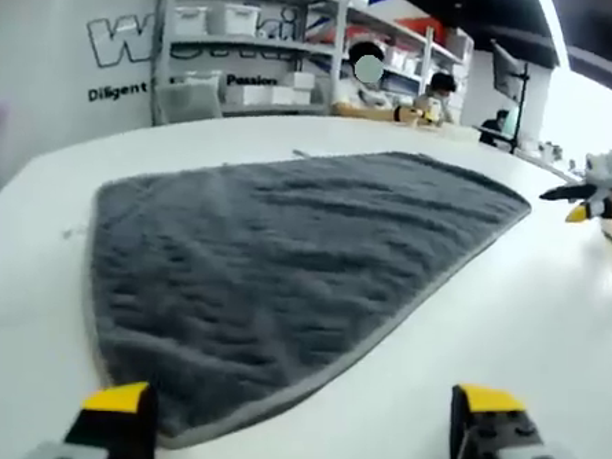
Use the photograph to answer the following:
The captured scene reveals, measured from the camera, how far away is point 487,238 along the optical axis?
29.8cm

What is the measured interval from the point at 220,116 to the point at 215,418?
1.43 m

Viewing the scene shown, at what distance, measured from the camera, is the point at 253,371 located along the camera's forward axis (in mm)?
130

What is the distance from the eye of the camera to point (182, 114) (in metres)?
1.39

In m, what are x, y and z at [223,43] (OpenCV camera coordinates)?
(-0.692, -1.578, 1.989)

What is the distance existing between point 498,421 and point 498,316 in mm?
156

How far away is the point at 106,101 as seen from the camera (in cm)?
180.3

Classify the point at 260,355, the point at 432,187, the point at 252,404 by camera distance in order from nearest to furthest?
the point at 252,404
the point at 260,355
the point at 432,187

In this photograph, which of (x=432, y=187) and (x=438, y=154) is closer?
(x=432, y=187)

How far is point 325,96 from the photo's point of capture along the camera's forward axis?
1.67 metres

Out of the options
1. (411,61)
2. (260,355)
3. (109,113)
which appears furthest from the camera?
(411,61)

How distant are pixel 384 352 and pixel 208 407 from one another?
0.10 metres

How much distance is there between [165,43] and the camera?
1.46 m

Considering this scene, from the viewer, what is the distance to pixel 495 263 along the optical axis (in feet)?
0.85

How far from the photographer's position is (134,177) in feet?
1.09

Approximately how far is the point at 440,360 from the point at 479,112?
5.95m

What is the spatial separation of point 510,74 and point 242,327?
7.628 feet

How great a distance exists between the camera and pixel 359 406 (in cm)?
12.4

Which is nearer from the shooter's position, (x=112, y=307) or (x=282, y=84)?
(x=112, y=307)

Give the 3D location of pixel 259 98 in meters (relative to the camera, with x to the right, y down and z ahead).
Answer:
(-0.387, -1.090, 2.195)

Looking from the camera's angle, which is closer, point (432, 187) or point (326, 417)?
point (326, 417)

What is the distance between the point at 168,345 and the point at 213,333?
2.7cm

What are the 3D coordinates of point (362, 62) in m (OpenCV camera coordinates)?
(0.337, -1.045, 1.555)
